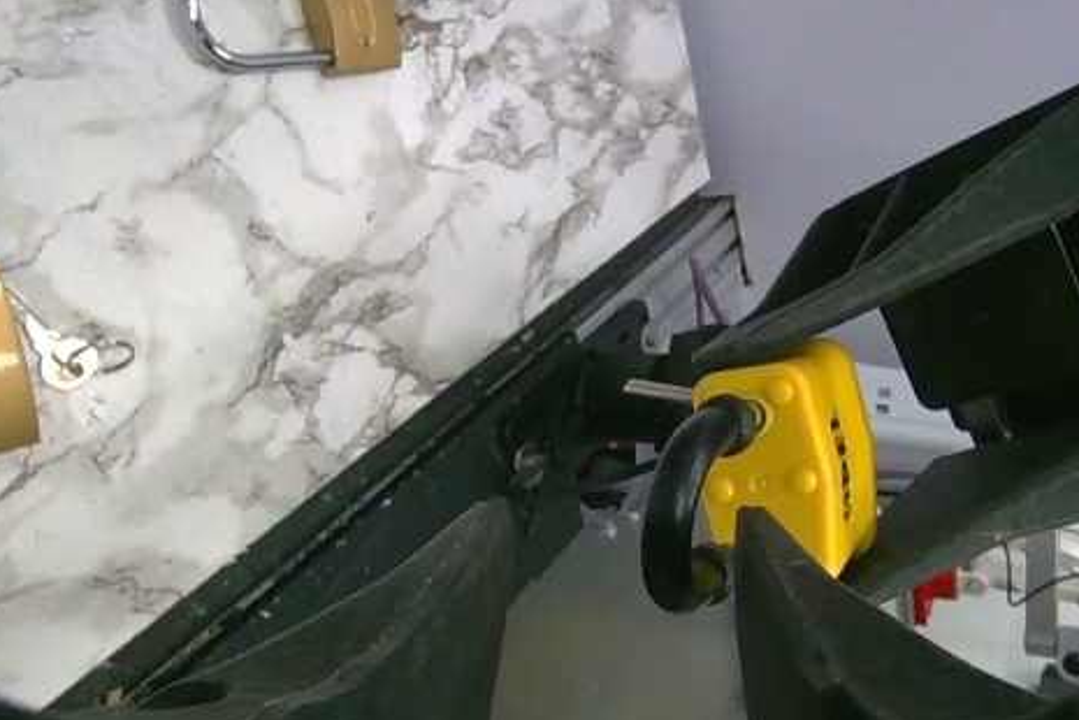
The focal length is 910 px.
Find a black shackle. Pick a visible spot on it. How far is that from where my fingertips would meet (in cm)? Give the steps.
Where the fingertips would meet: pixel (621, 525), depth ~ 14.9 cm
Black shackle: pixel (685, 516), depth ~ 13.5 cm
Forward = object depth - fingertip depth = 13.5 - 14.9 = -1.4 cm
Right of the fingertips ~ 1.0 cm
Down from the fingertips ~ -0.3 cm
Straight-line distance = sqrt(forward**2 + right**2 + down**2) = sqrt((-1.4)**2 + 1.0**2 + (-0.3)**2) = 1.7 cm
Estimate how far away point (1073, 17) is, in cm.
67.7
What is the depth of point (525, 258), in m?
0.59
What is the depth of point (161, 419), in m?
0.37
